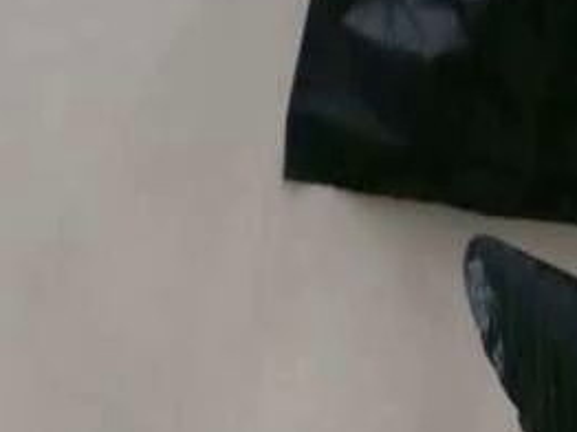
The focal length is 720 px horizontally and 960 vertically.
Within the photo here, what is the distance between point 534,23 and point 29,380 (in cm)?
38.9

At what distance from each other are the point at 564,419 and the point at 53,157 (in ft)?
1.428

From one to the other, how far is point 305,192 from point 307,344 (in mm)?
84

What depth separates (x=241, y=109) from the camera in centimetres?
50.4

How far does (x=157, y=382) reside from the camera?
0.519m

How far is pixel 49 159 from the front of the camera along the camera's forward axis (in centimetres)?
48.9

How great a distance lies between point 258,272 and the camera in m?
0.520

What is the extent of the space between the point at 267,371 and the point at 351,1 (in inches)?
7.97

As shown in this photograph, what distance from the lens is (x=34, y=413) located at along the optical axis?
509 millimetres

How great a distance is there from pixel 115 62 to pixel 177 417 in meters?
0.201

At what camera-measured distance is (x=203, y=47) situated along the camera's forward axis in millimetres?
496

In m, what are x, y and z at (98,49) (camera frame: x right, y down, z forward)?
(-0.133, -0.088, 0.486)

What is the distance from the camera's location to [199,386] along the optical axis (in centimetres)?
52.4

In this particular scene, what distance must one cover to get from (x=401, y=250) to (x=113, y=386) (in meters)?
0.221

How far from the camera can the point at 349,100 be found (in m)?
0.498

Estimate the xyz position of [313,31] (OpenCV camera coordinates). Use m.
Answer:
(0.014, -0.091, 0.490)

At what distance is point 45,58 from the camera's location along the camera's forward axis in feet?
1.579

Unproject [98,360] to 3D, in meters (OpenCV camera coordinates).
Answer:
(-0.141, 0.080, 0.511)
